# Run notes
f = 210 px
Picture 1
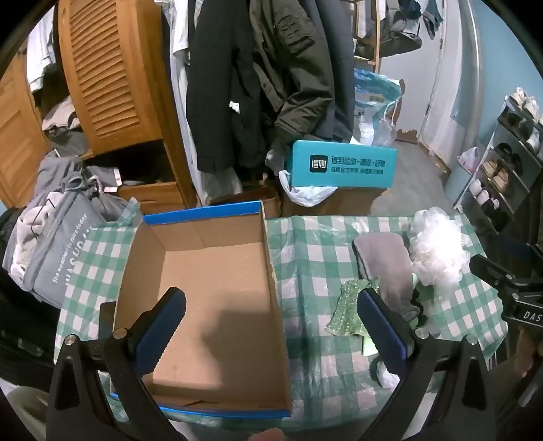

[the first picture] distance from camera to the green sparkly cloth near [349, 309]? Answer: It's 12.1 inches away.
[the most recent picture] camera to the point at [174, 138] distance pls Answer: 26.8 inches or so.
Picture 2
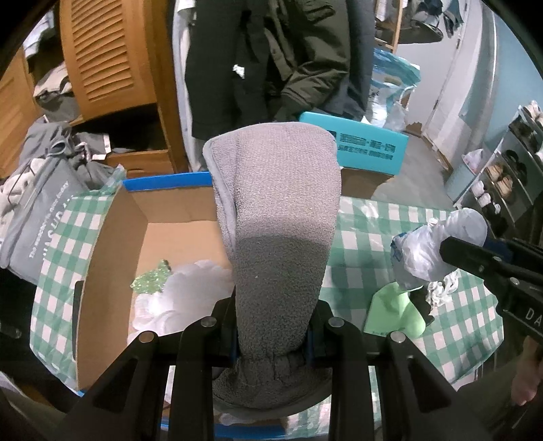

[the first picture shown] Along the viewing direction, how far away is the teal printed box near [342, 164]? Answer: About 22.0 inches.
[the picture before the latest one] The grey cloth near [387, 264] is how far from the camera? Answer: 12.6 inches, roughly.
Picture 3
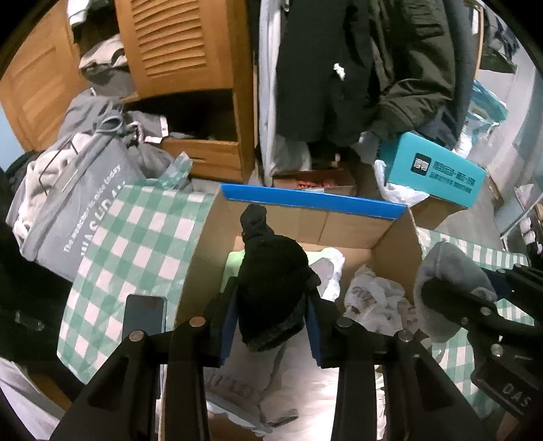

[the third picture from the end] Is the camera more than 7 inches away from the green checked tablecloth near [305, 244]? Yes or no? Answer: yes
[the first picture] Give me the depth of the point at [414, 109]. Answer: Somewhere near 49.5 inches.
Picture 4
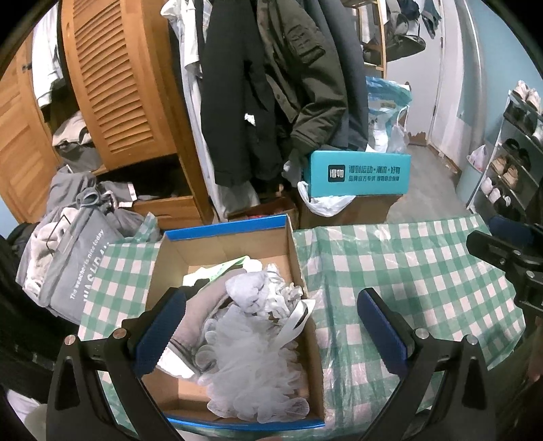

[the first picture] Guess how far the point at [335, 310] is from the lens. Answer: The camera is 12.7 inches from the point at [335, 310].
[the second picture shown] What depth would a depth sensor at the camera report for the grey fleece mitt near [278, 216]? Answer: 2.7 inches from the camera.
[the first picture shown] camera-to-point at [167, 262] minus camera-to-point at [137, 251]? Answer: About 3.6 inches further away.
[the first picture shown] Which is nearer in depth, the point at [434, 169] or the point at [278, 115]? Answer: The point at [278, 115] is closer to the camera.
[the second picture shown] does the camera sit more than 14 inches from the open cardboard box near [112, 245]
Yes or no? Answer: no
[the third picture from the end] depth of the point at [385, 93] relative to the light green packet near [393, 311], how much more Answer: 5.5 inches.
